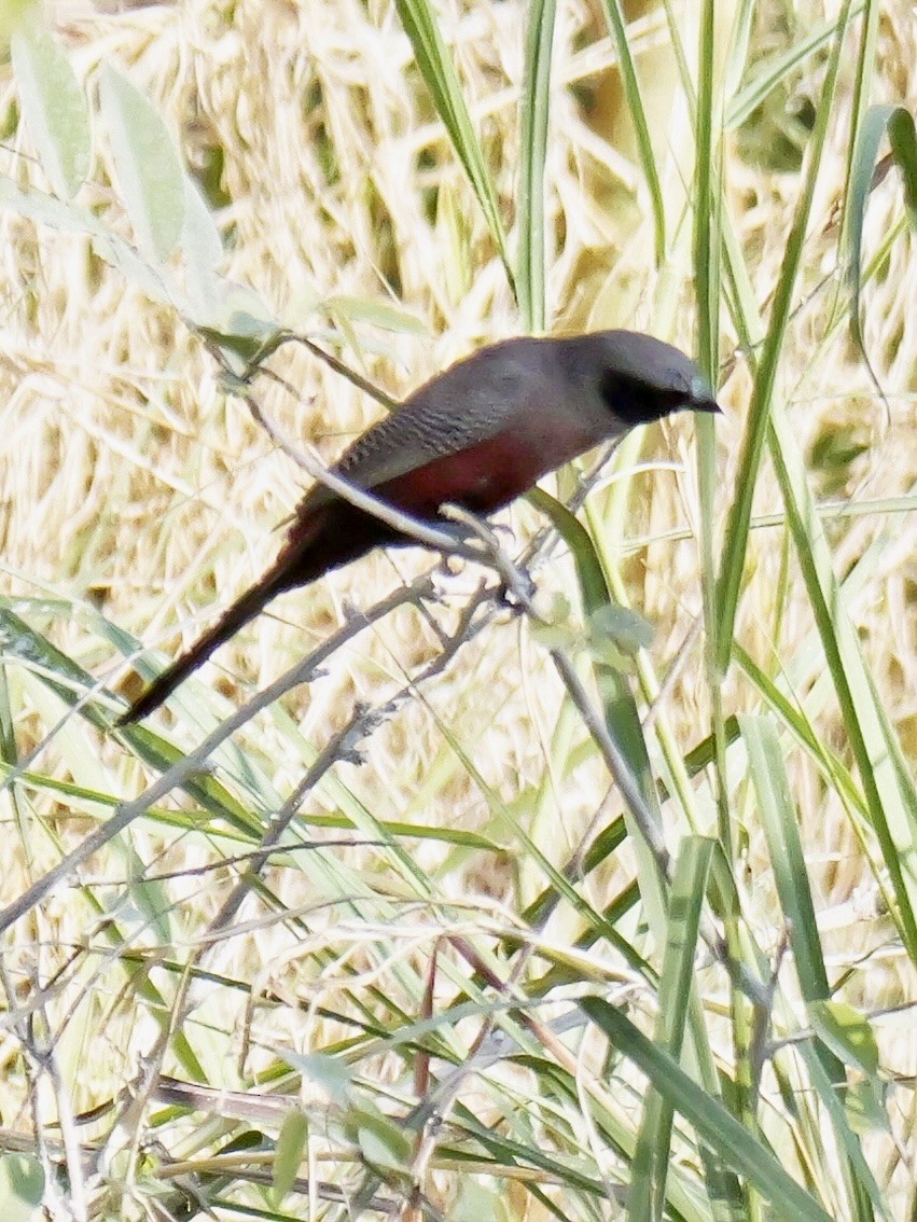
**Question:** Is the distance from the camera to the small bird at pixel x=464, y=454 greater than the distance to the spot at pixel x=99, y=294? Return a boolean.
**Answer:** False

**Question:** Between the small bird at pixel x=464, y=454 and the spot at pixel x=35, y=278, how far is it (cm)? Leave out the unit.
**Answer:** 16.4

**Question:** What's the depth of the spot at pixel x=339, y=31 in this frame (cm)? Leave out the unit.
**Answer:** 53.9

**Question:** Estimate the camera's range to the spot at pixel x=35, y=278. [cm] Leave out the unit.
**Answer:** 55.0

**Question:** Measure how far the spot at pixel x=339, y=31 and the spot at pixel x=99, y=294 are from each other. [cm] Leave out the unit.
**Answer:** 7.8

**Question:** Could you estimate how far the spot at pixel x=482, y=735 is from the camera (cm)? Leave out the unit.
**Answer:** 51.1

